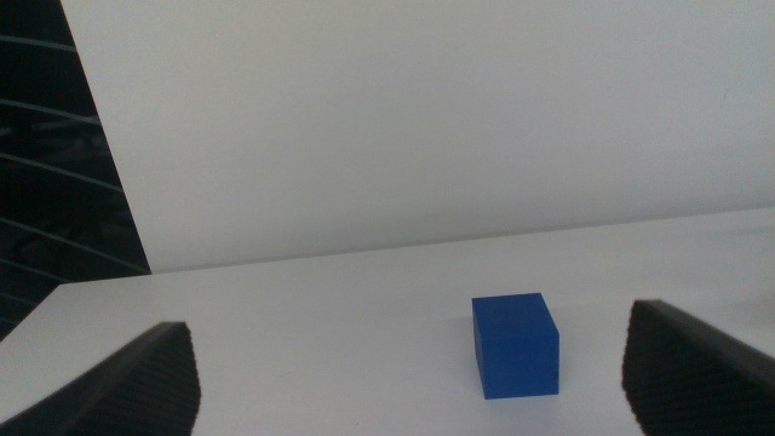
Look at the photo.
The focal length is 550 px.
1. depth of the blue cube
No need to be exact.
35 cm from the camera.
2. how wide the blue cube is? No need to be exact.
Probably around 5 cm.
